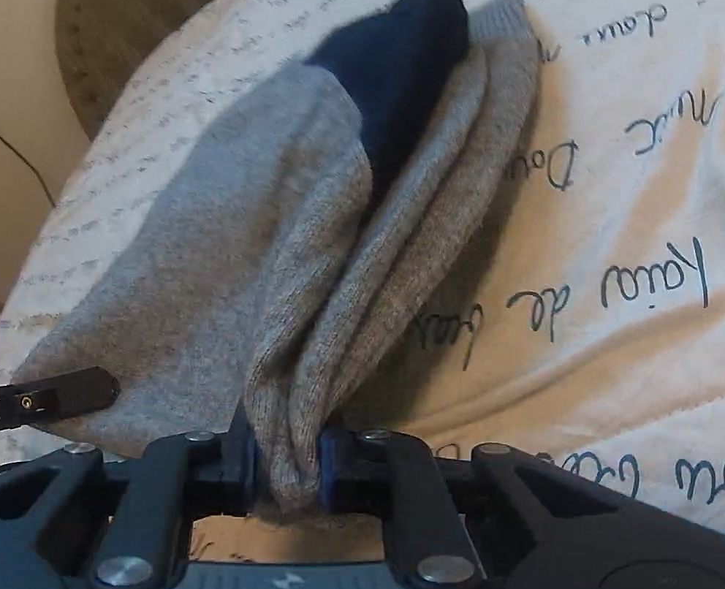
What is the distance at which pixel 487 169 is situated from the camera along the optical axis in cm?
17.2

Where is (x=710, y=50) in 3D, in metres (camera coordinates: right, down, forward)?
(0.141, -0.093, 0.167)

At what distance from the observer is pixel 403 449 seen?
93 mm

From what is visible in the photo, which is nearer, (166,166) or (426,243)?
(426,243)

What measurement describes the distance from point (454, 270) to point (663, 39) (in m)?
0.137

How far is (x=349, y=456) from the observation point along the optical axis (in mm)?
96

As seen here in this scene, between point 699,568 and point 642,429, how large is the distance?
8.6cm

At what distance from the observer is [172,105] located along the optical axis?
59.1 centimetres

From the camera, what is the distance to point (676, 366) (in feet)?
0.440

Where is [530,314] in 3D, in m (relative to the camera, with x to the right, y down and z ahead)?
(0.056, 0.007, 0.174)

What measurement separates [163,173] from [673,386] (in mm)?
469

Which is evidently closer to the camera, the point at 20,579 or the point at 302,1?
the point at 20,579

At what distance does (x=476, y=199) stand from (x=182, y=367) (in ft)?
0.368

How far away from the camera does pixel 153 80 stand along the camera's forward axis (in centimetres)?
73.0

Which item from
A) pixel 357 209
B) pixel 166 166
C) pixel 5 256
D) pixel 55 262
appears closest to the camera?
pixel 357 209

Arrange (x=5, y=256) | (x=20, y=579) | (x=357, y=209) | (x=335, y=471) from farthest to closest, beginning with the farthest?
(x=5, y=256) → (x=357, y=209) → (x=335, y=471) → (x=20, y=579)

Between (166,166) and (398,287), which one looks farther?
(166,166)

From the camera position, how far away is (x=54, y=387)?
0.541ft

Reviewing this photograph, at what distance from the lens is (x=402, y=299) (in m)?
0.150

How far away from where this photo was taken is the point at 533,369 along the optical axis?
16.3 centimetres

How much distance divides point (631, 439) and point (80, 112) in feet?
3.642

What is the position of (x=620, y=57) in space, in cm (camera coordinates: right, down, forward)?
(11.4, -9.9, 20.0)

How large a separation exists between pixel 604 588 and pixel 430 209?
4.88 inches
